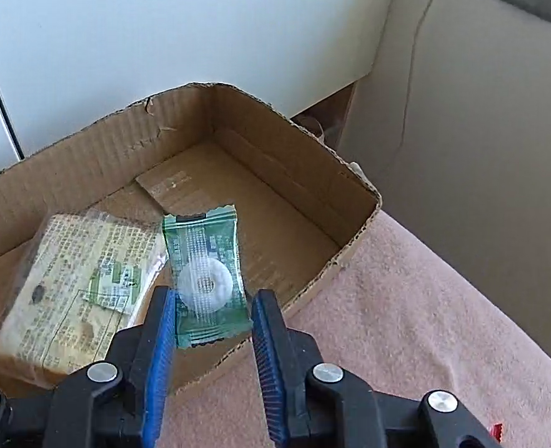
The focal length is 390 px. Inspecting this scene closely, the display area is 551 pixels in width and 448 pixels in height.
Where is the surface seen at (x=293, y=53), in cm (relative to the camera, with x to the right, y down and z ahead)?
(2.9, -21.9, 46.4)

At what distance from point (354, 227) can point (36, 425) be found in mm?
221

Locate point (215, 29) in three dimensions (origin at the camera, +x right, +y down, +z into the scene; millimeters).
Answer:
(-53, -190, 338)

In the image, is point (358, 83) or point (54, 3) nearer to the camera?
point (54, 3)

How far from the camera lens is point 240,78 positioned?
16.49 inches

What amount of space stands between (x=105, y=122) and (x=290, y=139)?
0.421 feet

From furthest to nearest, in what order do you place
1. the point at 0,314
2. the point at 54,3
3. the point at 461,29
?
1. the point at 461,29
2. the point at 54,3
3. the point at 0,314

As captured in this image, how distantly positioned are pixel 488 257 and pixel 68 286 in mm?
726

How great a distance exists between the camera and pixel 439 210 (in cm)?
71.1

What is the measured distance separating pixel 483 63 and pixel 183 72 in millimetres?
470

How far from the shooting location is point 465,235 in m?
0.691

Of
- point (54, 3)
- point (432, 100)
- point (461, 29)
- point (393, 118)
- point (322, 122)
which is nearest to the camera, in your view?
point (54, 3)

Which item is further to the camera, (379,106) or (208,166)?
(379,106)

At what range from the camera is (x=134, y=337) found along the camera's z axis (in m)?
0.091

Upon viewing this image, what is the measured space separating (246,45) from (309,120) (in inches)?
14.62

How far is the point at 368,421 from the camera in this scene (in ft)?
0.220

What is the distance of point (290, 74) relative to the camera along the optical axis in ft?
1.616

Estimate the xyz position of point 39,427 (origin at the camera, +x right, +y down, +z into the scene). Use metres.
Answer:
(-0.045, 0.042, 0.058)

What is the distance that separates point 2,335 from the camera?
6.22 inches

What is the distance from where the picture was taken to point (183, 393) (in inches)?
6.12

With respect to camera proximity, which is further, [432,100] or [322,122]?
[322,122]

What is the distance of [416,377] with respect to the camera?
224mm

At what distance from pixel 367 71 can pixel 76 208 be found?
1.960ft
